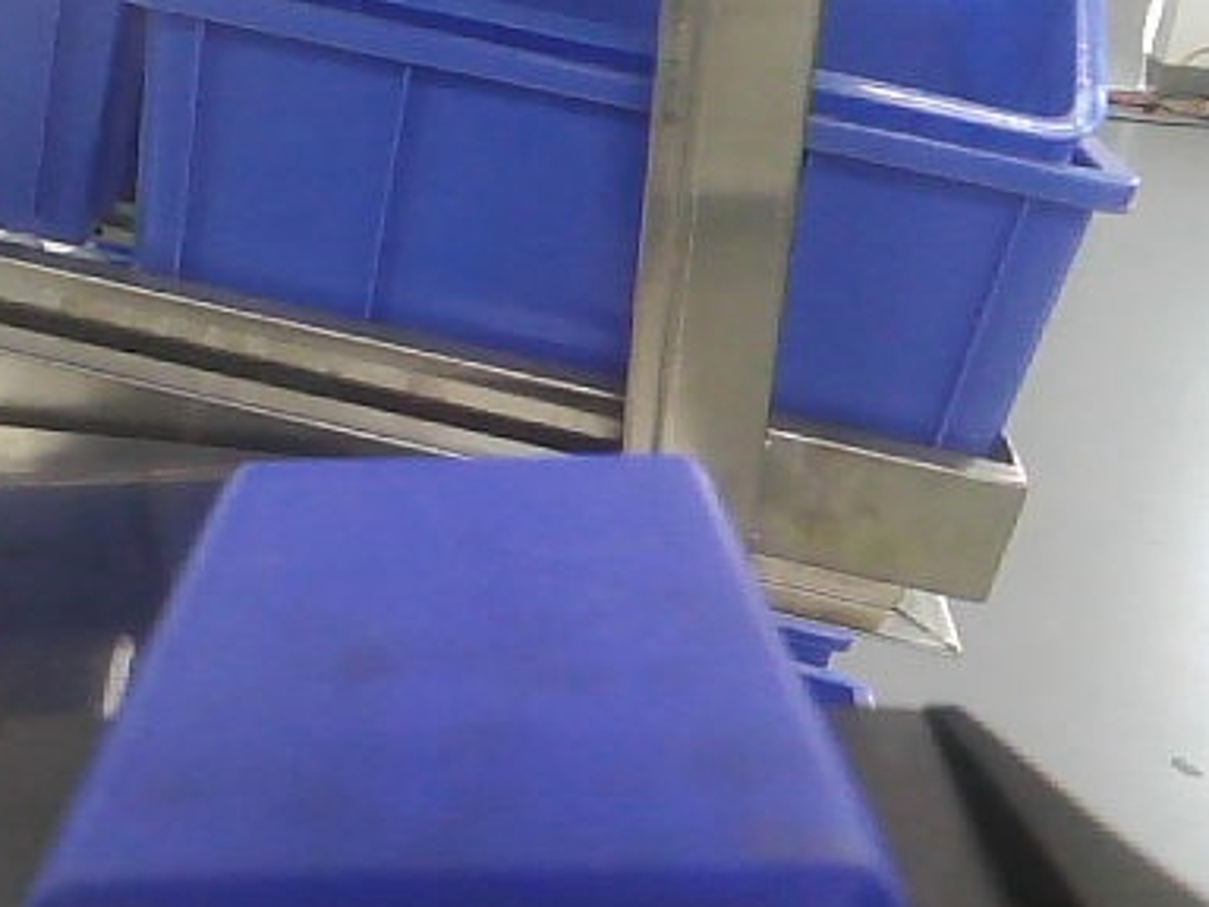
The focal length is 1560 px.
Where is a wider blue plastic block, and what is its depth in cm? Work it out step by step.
Pixel: (467, 883)
Endpoints: (64, 828), (873, 828)
Apparent span = 873 − 64 = 809 px
Real span ≈ 4.0 cm
Depth = focal length × real span ÷ apparent span = 1560 × 4.0 ÷ 809 = 7.7 cm
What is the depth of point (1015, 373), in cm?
73.6
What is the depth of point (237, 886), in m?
0.073
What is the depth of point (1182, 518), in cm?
219.8
